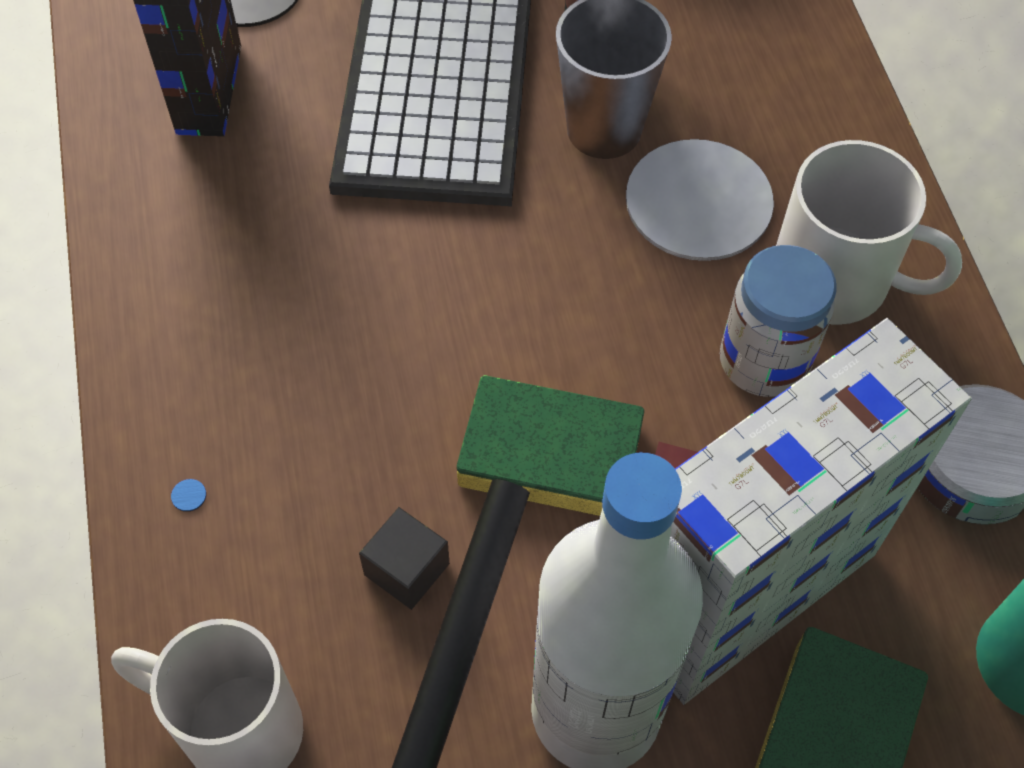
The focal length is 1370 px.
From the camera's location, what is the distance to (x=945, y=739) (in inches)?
31.03

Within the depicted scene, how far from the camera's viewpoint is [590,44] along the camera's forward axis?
0.973 metres

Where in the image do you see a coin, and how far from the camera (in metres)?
(188,495), 0.859 metres

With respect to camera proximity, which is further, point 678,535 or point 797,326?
point 797,326

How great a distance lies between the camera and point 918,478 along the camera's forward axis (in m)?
0.740

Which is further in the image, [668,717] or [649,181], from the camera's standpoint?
[649,181]

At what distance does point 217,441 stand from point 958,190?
155.2 centimetres

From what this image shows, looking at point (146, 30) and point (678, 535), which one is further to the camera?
point (146, 30)

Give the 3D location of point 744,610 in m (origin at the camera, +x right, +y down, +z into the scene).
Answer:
(0.119, 0.116, 0.697)

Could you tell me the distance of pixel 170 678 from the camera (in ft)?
2.395

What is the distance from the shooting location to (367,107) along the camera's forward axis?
997 mm

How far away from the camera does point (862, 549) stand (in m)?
0.796

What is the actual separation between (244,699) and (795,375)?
15.52 inches

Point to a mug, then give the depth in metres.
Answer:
(863, 209), 0.935 metres

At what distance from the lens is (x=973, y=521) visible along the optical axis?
0.848 meters

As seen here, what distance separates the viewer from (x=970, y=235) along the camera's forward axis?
207.1 centimetres

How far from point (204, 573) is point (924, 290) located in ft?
1.641

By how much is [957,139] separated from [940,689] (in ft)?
5.059

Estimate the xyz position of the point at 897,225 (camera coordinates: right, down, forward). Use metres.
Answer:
(0.258, -0.106, 0.912)
